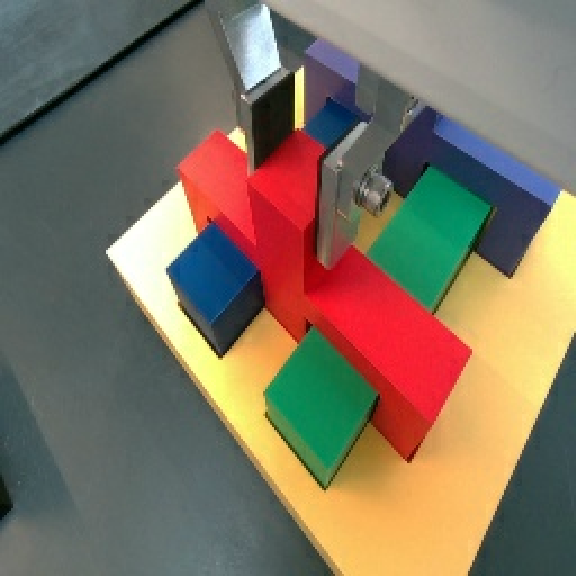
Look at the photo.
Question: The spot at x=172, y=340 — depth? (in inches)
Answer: Somewhere near 7.7 in.

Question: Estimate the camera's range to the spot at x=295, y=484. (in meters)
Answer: Roughly 0.161 m.

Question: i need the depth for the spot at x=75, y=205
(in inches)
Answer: 12.3 in.

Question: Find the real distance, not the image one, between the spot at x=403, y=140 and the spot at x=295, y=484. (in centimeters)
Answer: approx 15.4 cm

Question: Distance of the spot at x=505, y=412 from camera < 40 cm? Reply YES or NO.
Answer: YES.

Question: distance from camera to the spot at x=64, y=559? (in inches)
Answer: Maybe 8.0 in.

